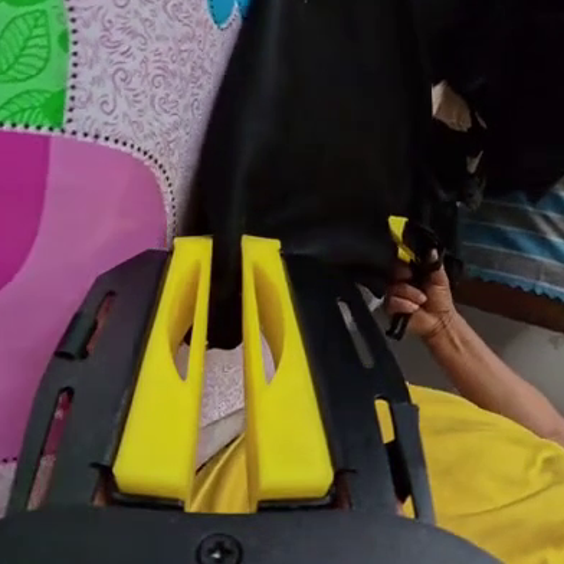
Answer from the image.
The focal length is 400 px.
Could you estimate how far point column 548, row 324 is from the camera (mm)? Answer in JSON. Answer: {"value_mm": 1470}
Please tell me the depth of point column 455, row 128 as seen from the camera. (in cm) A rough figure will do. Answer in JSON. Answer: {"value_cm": 82}
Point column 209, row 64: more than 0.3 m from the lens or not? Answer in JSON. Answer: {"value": false}
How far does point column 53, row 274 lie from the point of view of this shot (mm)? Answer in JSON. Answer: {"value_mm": 150}
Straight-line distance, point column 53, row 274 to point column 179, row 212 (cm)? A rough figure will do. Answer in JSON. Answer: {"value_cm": 8}
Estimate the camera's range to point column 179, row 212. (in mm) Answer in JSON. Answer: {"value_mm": 215}
